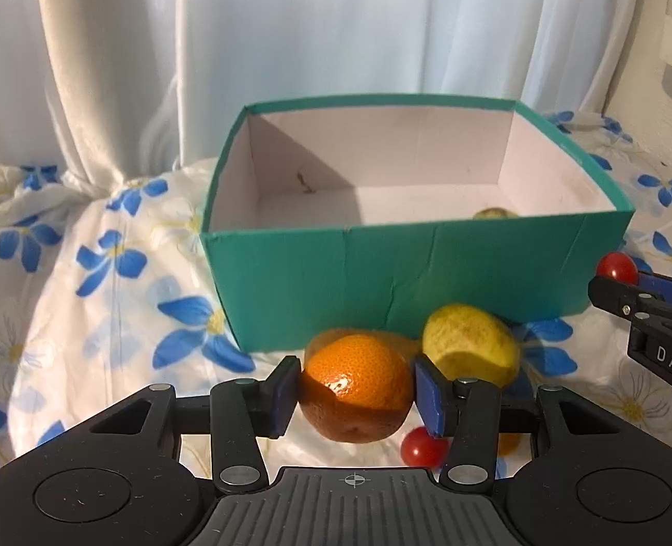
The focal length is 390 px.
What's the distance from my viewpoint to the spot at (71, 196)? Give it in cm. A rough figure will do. around 41 cm
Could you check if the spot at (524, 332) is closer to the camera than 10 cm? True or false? false
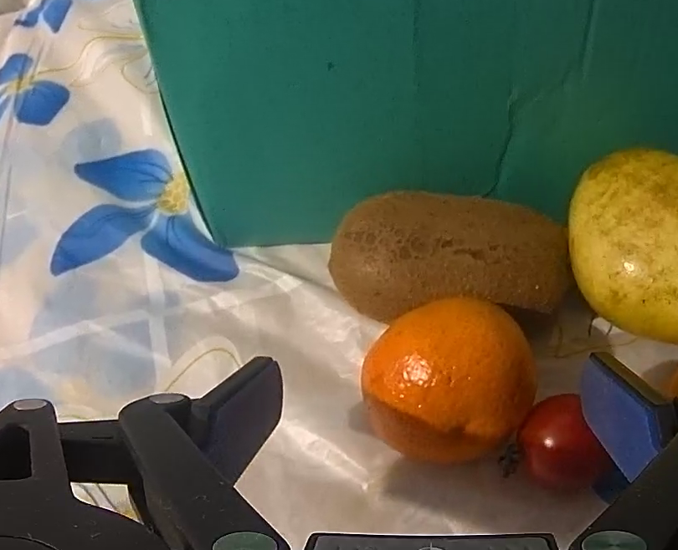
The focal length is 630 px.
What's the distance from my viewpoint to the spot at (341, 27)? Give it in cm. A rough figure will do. around 16 cm
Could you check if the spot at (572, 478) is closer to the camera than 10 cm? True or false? false
